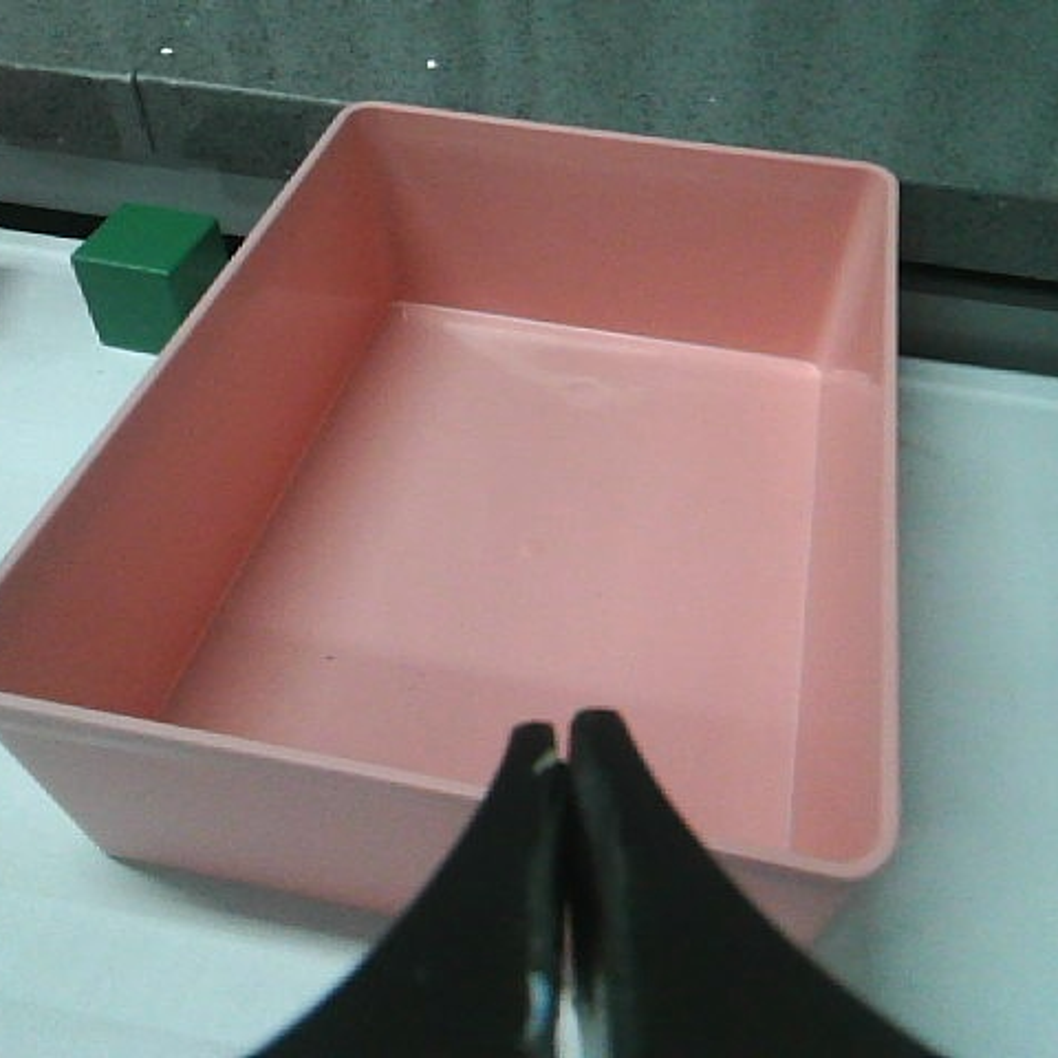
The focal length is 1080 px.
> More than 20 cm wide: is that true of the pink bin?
Yes.
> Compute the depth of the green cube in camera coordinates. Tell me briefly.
Maybe 48.4 cm.
